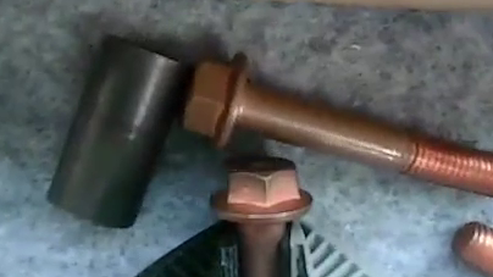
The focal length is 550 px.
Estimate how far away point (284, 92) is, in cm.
11.0
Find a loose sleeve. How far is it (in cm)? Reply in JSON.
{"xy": [118, 133], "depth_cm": 10.0}
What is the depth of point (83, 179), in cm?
10.1
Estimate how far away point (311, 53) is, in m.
0.11
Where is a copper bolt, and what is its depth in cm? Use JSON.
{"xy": [262, 194], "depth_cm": 10.0}
